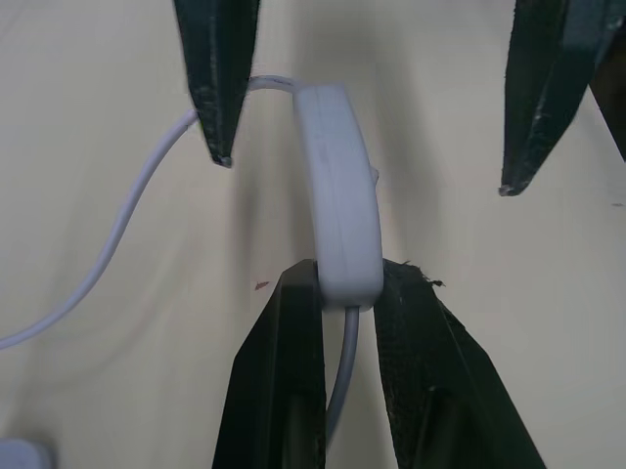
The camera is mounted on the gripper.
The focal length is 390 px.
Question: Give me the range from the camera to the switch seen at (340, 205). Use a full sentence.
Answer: In camera coordinates, the switch seen at (340, 205) has a depth of 8 centimeters.

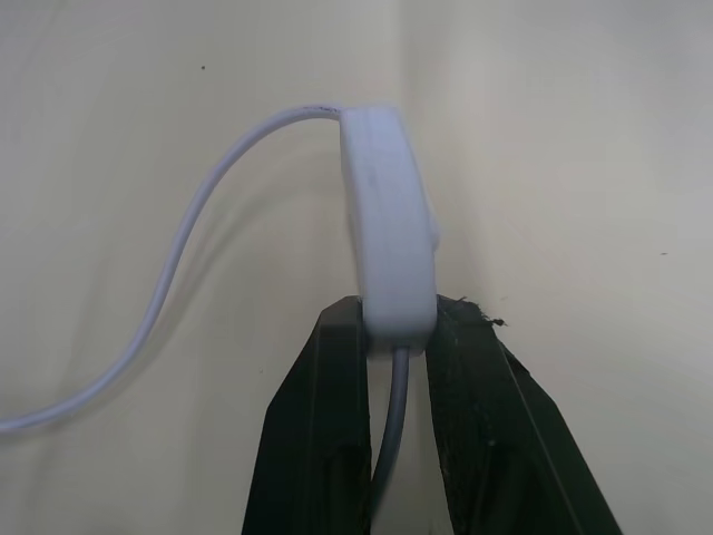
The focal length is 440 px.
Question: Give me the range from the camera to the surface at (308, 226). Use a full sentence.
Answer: In camera coordinates, the surface at (308, 226) has a depth of 14 centimeters.

